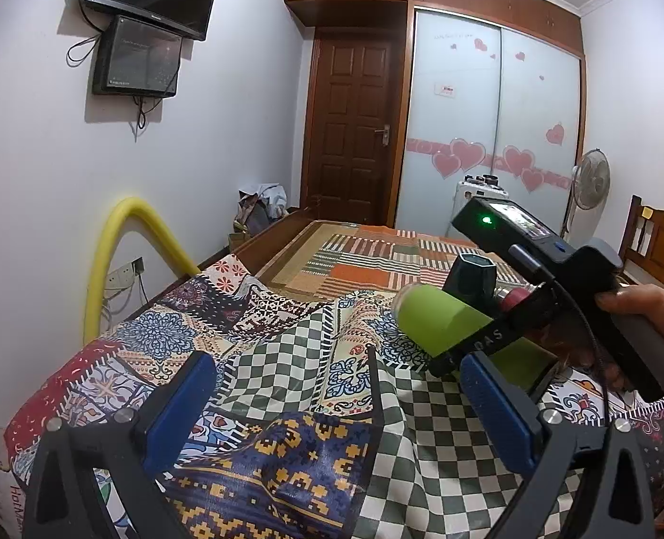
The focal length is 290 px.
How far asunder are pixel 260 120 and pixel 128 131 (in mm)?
1256

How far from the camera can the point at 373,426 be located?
168 millimetres

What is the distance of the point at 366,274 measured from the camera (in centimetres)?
90.1

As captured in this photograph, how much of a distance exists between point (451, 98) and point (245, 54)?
1469 mm

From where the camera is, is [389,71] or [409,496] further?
[389,71]

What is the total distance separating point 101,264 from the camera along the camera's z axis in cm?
79.6

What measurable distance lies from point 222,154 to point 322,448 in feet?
5.623

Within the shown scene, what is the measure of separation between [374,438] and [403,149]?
2.110m

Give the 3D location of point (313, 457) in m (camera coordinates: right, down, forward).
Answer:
(-0.012, 0.117, 0.155)

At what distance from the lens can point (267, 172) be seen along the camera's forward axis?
224.3cm

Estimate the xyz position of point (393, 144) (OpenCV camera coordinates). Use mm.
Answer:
(458, -936, 2012)

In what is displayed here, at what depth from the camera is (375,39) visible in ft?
6.965

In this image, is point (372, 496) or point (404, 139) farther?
point (404, 139)

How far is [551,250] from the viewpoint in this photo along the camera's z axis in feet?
0.475

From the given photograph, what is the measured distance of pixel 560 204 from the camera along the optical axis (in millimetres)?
1796

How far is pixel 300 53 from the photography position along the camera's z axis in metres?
2.260

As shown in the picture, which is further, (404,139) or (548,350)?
(404,139)

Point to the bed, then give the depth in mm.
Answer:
[291, 382], 267 mm
